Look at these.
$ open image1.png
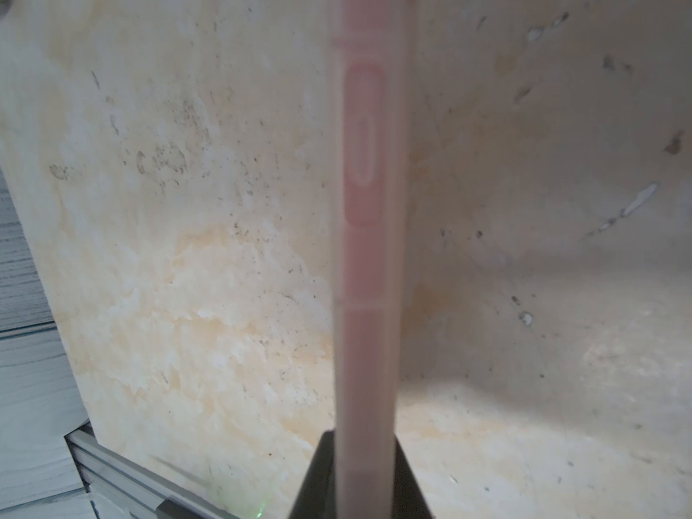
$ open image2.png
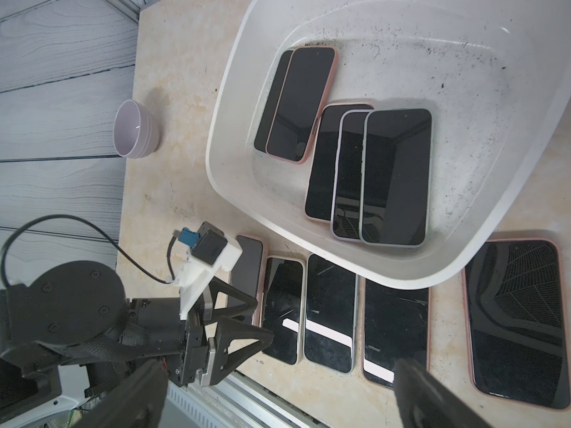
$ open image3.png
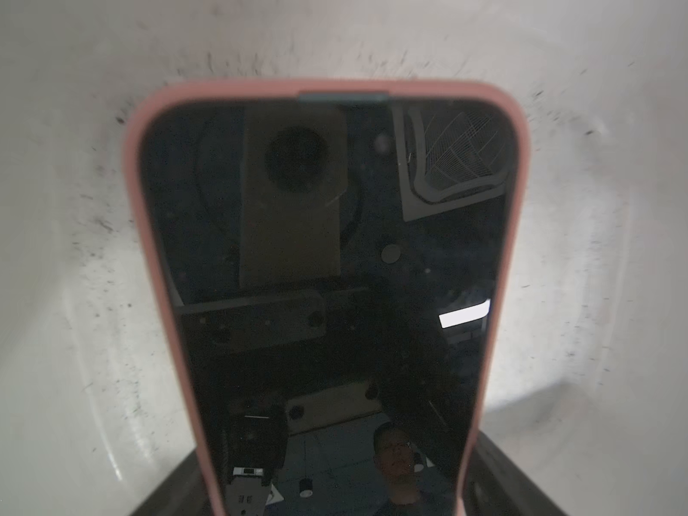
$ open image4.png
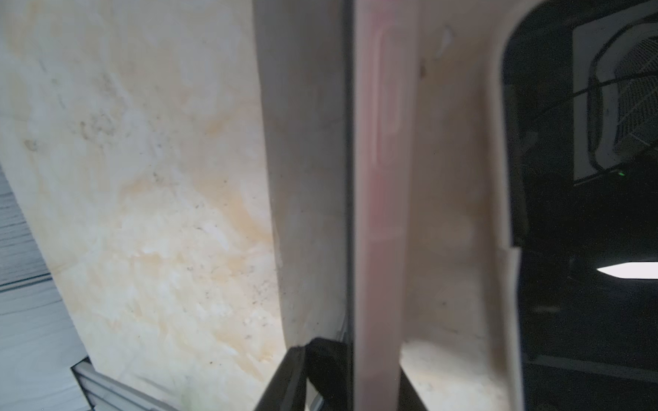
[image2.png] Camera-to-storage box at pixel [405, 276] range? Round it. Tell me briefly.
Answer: 0.23 m from the camera.
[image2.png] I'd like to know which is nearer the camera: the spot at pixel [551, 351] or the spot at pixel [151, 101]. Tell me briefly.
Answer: The spot at pixel [551, 351] is the nearer one.
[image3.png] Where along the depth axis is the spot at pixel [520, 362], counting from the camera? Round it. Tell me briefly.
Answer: 0.20 m or so.
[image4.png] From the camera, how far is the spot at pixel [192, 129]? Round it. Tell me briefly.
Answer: 0.13 m, roughly.
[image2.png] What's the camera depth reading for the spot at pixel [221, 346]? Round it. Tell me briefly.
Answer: Looks like 0.24 m.
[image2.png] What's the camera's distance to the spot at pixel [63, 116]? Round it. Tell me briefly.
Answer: Its depth is about 0.60 m.
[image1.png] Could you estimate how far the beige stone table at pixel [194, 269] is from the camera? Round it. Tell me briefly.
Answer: 0.17 m from the camera.
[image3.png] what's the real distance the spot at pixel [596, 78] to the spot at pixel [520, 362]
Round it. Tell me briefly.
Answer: 0.16 m or so.
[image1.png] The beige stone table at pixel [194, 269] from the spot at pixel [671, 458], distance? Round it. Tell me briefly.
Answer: About 0.21 m.
